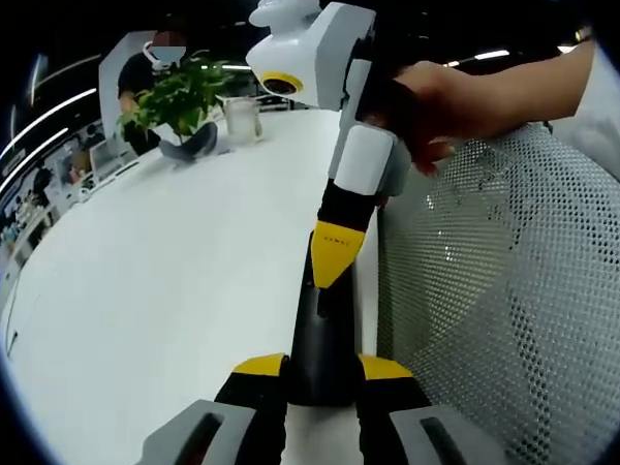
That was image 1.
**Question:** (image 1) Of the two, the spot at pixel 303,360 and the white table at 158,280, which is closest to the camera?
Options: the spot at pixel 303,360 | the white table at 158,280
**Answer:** the spot at pixel 303,360

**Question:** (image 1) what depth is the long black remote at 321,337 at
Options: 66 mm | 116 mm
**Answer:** 116 mm

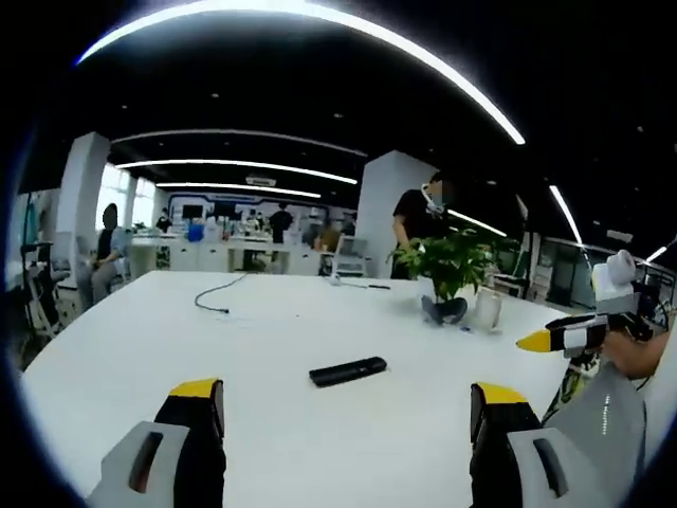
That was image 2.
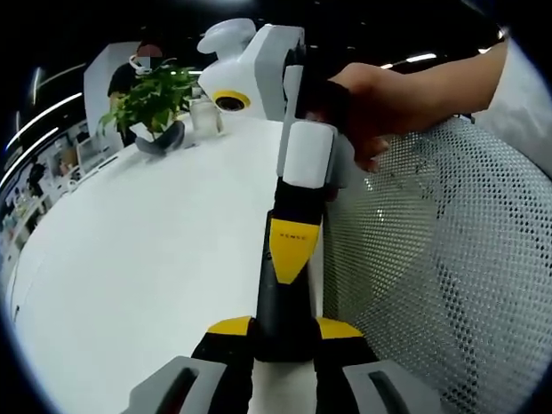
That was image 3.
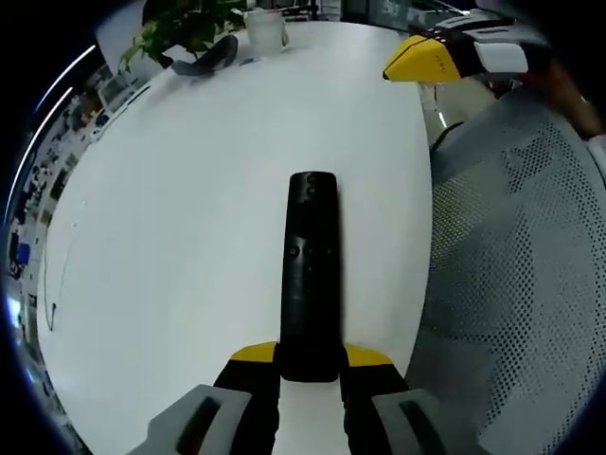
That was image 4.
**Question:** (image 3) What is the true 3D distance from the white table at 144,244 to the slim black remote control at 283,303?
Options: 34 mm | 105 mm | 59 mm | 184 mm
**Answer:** 184 mm

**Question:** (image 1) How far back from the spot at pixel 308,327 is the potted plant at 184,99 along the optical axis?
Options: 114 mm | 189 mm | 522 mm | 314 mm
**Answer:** 314 mm

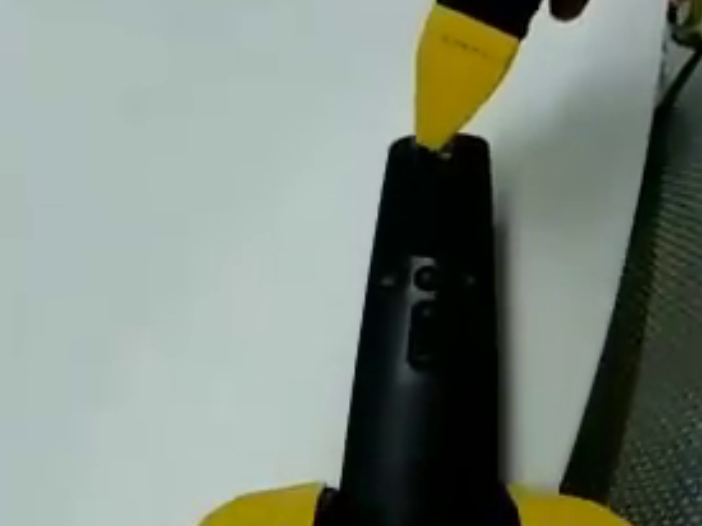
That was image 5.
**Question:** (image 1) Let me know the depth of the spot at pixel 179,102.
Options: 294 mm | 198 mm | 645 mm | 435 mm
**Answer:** 435 mm

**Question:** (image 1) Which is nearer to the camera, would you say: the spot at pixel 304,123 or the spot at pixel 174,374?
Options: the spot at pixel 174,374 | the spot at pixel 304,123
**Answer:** the spot at pixel 174,374

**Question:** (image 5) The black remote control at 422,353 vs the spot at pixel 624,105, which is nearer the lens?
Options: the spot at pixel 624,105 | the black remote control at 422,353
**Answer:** the black remote control at 422,353

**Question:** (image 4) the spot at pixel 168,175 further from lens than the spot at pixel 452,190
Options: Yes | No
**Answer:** Yes

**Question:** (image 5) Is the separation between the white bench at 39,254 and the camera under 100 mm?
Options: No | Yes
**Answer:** No

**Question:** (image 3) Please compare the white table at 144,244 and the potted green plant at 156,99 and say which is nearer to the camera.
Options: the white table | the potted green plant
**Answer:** the white table

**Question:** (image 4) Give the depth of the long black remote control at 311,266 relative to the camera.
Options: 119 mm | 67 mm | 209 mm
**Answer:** 119 mm

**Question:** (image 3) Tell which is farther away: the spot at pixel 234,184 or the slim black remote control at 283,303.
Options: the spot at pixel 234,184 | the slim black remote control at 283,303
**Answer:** the spot at pixel 234,184

